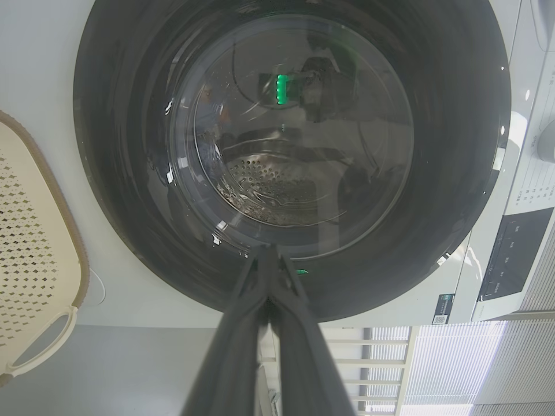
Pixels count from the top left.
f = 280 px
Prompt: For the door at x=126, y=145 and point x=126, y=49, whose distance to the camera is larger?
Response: That's the door at x=126, y=145.

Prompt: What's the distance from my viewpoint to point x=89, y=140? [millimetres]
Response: Roughly 327 millimetres.

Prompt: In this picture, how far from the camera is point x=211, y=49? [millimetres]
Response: 313 millimetres or so.

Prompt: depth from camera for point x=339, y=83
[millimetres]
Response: 319 millimetres from the camera.

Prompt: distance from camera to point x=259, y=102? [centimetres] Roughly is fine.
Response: I'd say 34 centimetres.

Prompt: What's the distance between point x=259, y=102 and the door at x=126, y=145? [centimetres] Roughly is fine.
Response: About 17 centimetres, straight-line.

